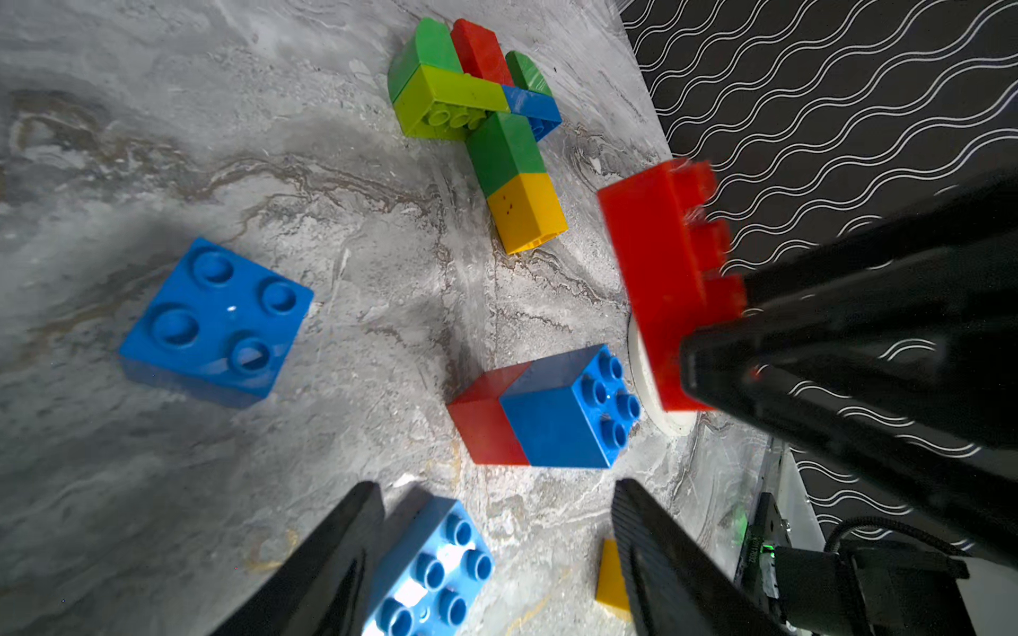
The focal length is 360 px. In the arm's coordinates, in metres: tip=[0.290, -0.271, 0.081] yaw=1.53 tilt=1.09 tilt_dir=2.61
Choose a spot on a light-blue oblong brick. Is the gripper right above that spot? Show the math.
Light-blue oblong brick: pixel (429, 566)
Going straight down, the gripper lands at: (382, 494)
Gap right in the picture ≈ 0.011 m
Gap up in the picture ≈ -0.021 m
Picture right, in the arm's axes = (cos(yaw), sin(yaw)) = (cos(1.53), sin(1.53)) = (0.041, 0.999)
Picture up, in the arm's axes = (-sin(yaw), cos(yaw)) = (-0.999, 0.041)
Move = gap right * picture right + gap up * picture up = 0.011 * (0.041, 0.999) + (-0.021) * (-0.999, 0.041) = (0.021, 0.010) m
Goal = tip + move = (0.290, -0.271) + (0.021, 0.010) = (0.311, -0.261) m
Length of the move = sqrt(0.021^2 + 0.010^2) = 0.023 m
Lined up (within 0.02 m)? 0.023 >= 0.02, so no
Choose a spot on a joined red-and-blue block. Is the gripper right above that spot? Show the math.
Joined red-and-blue block: pixel (545, 413)
Going straight down, the gripper lands at: (382, 494)
Gap right in the picture ≈ 0.034 m
Gap up in the picture ≈ 0.026 m
Picture right, in the arm's axes = (cos(yaw), sin(yaw)) = (cos(1.53), sin(1.53)) = (0.041, 0.999)
Picture up, in the arm's axes = (-sin(yaw), cos(yaw)) = (-0.999, 0.041)
Move = gap right * picture right + gap up * picture up = 0.034 * (0.041, 0.999) + 0.026 * (-0.999, 0.041) = (-0.025, 0.035) m
Goal = tip + move = (0.290, -0.271) + (-0.025, 0.035) = (0.265, -0.236) m
Length of the move = sqrt((-0.025)^2 + 0.035^2) = 0.043 m
Lined up (within 0.02 m)? 0.043 >= 0.02, so no
